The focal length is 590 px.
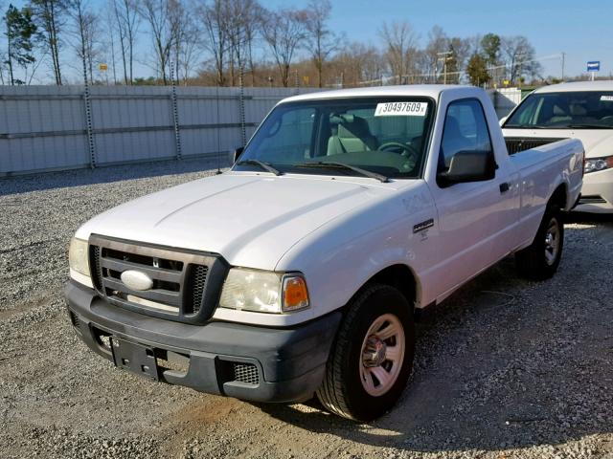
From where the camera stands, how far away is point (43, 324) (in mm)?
4934

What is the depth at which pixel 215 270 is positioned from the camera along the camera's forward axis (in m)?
2.76

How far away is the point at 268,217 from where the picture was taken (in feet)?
10.2

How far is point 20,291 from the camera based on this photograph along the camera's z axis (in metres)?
5.73

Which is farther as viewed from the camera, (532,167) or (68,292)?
(532,167)

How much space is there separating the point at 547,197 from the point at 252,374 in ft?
12.8

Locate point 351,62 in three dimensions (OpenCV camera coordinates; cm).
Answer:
(411, -1511, 5291)

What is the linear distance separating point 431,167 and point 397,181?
252 millimetres

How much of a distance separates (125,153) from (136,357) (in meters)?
15.5

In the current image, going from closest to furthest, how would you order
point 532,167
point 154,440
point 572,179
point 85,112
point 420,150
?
point 154,440 → point 420,150 → point 532,167 → point 572,179 → point 85,112

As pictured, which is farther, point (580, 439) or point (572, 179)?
point (572, 179)

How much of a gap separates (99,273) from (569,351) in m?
3.26

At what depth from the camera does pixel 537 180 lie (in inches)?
207

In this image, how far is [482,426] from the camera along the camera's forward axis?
3262 millimetres

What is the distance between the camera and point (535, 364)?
4000 millimetres

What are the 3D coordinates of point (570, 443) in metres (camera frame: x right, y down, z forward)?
(1.39, 1.13, 3.09)

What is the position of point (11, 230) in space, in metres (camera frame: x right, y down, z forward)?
(-4.30, 0.02, 8.51)

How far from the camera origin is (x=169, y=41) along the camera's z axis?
41844 mm

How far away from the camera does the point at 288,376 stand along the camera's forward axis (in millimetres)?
2693

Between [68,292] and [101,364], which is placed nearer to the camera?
[68,292]

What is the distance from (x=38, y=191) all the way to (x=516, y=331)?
11.0 meters

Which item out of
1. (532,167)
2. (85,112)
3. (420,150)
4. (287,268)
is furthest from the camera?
(85,112)

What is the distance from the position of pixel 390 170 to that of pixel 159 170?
13.3 meters
